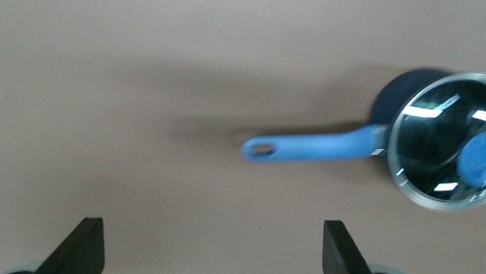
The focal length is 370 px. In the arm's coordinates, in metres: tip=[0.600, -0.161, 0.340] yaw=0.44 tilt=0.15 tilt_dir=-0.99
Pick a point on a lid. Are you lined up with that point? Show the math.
Lid: pixel (460, 138)
Spot straight below the gripper: (224, 72)
Offset right in the image ≈ 0.280 m
Offset up in the image ≈ -0.071 m
Image right, in the arm's axes = (cos(yaw), sin(yaw)) = (cos(0.44), sin(0.44)) = (0.905, 0.426)
Image up, in the arm's axes = (-sin(yaw), cos(yaw)) = (-0.426, 0.905)
Move = offset right · image right + offset up · image up = 0.280 · (0.905, 0.426) + (-0.071) · (-0.426, 0.905) = (0.284, 0.055) m
New position = tip + move = (0.600, -0.161) + (0.284, 0.055) = (0.884, -0.106) m
Distance to move = √(0.284² + 0.055²) = 0.289 m
Lined up (within 0.02 m)? 0.289 ≥ 0.02, so no
